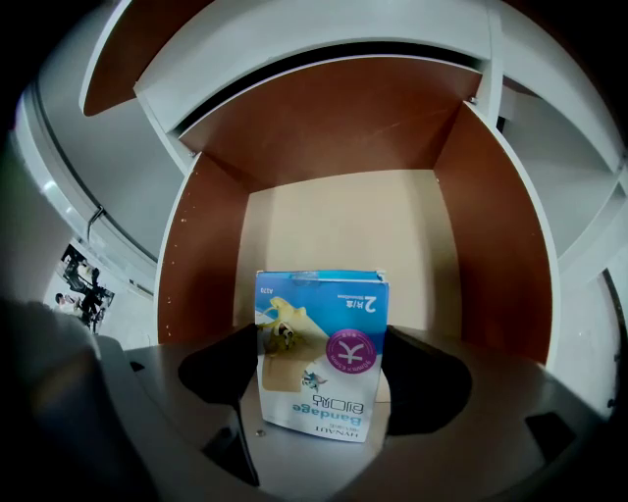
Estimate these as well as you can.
Input: Where in the image do you see the blue bandage box, and how far from the camera (in centimetres)?
Output: (322,353), 7 cm
